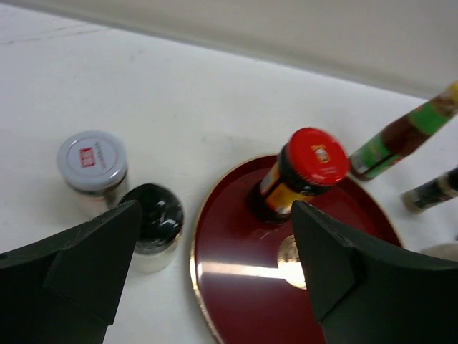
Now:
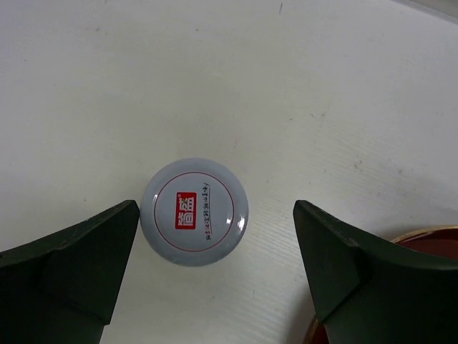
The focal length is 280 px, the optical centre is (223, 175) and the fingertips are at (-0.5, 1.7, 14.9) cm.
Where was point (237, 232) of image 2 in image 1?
[120, 164]
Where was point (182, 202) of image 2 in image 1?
[84, 153]
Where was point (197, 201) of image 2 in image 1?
[92, 151]
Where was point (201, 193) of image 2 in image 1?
[94, 147]
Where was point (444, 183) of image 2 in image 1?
[257, 139]
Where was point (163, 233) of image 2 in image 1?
[75, 170]
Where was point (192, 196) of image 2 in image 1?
[89, 149]
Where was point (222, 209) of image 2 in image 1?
[109, 154]
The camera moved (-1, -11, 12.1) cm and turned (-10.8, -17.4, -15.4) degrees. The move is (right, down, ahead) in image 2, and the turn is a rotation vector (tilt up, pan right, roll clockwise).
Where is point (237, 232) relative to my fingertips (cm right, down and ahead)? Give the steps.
In image 1: (120, 164)
Lens distortion: small
With the camera's turn undone = (120, 164) rotated by (10.8, 17.4, 15.4) degrees = (220, 97)
Parallax in y = 97 - 232 = -135 px
Pixels from centre = 97 - 175 = -78 px
Depth = (focal length * move down - pixels from centre * move ahead) / parallax = (280 * (-11) - (-78) * 12.1) / (-135) = (-3080 - (-943.8)) / (-135) = -2136.2 / (-135) = 15.8 cm
Right of the camera = (x - centre x) * depth / focal length = (237 - 223) * 15.8 / 280 = 0.8 cm
Down from the camera = (y - centre y) * depth / focal length = (232 - 175) * 15.8 / 280 = 3.2 cm
From the fingertips = (right, down, depth) - fingertips = (0.8, 3.2, 15.8) - (-0.5, 1.7, 14.9) = (1.3, 1.5, 0.9) cm
Between the fingers? maybe
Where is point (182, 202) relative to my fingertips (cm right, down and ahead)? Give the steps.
In image 1: (84, 153)
Lens distortion: small
With the camera's turn undone = (84, 153) rotated by (10.8, 17.4, 15.4) degrees = (191, 79)
Parallax in y = 79 - 202 = -123 px
Pixels from centre = 79 - 175 = -96 px
Depth = (focal length * move down - pixels from centre * move ahead) / parallax = (280 * (-11) - (-96) * 12.1) / (-123) = (-3080 - (-1161.6)) / (-123) = -1918.4 / (-123) = 15.6 cm
Right of the camera = (x - centre x) * depth / focal length = (182 - 223) * 15.6 / 280 = -2.3 cm
Down from the camera = (y - centre y) * depth / focal length = (202 - 175) * 15.6 / 280 = 1.5 cm
From the fingertips = (right, down, depth) - fingertips = (-2.3, 1.5, 15.6) - (-0.5, 1.7, 14.9) = (-1.8, -0.2, 0.7) cm
Between the fingers? maybe
